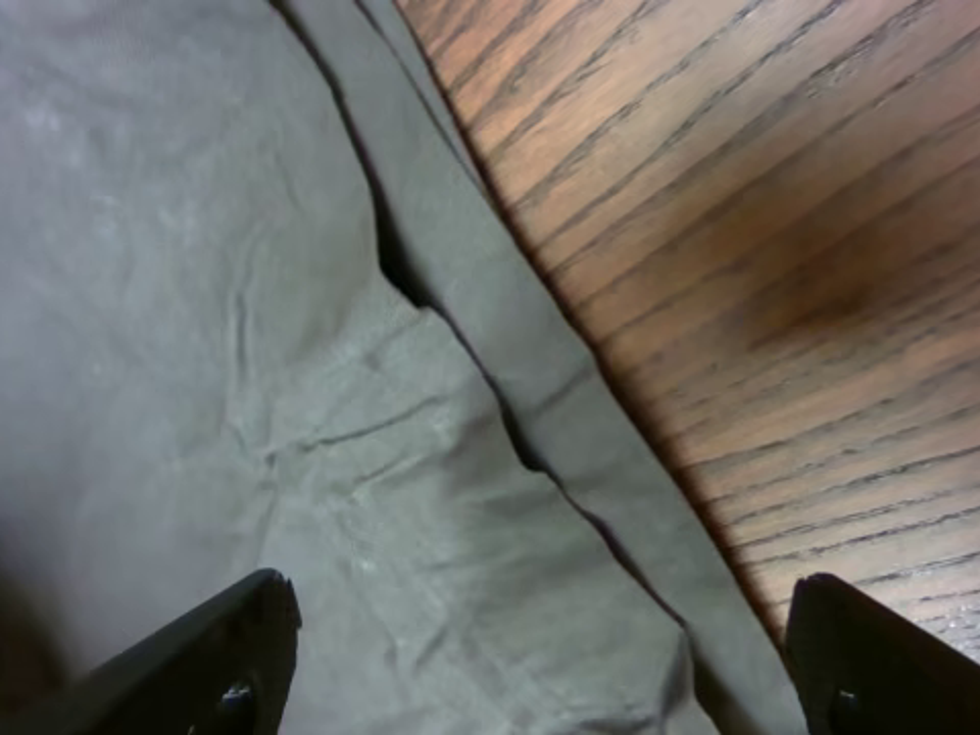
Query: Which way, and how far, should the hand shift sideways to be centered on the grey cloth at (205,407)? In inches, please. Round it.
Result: It comes to 4 in left.
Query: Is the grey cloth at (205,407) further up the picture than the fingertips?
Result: Yes.
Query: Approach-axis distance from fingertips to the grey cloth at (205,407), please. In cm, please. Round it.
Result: About 10 cm, forward only.
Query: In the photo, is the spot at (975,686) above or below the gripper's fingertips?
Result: In the photo, the spot at (975,686) is below the gripper's fingertips.
